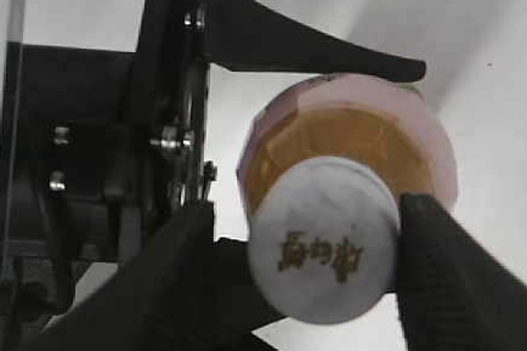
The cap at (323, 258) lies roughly 1.3cm from the fingertips.
